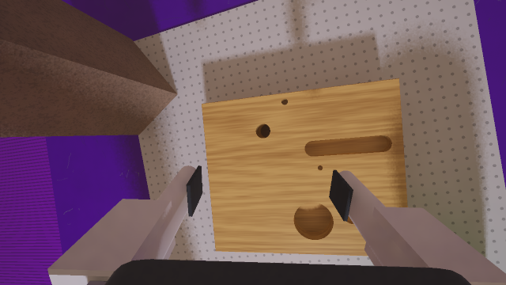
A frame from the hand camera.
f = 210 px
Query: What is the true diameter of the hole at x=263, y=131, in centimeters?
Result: 1.4
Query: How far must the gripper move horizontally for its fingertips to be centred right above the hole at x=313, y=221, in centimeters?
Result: 6.2
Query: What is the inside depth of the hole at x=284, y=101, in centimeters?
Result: 0.7
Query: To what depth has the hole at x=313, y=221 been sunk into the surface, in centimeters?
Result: 1.6
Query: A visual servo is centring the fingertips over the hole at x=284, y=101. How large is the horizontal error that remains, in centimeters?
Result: 6.2
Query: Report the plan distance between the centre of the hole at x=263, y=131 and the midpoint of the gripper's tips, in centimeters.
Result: 3.7
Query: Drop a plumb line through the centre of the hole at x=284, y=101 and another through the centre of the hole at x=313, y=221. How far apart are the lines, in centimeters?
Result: 11.6
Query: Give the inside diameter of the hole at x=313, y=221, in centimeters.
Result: 3.6
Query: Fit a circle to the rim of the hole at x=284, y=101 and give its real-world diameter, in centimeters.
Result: 0.6
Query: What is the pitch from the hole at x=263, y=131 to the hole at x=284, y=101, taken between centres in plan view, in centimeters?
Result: 3.5
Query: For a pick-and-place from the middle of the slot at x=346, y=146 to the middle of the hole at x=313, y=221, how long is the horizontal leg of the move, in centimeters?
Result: 7.7
